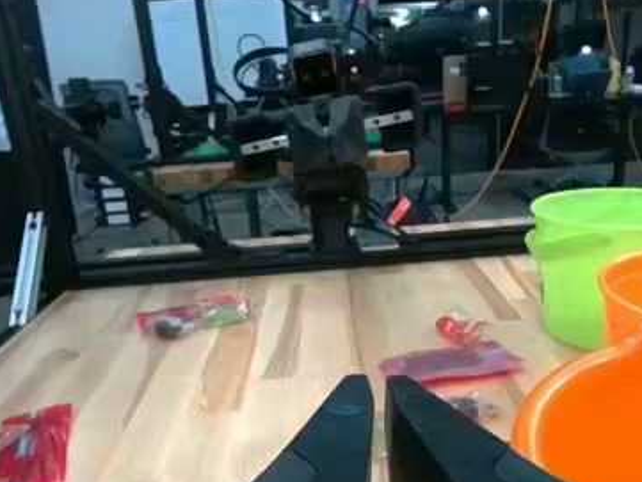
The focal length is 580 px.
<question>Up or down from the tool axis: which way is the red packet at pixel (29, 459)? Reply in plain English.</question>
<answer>In the tool frame, the vertical direction toward the red packet at pixel (29, 459) is down.</answer>
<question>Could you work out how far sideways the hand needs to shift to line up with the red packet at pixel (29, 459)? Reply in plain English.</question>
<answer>22.7 cm to the left to line up with the red packet at pixel (29, 459).</answer>
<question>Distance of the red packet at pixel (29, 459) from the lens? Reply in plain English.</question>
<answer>The depth is 40.9 cm.</answer>
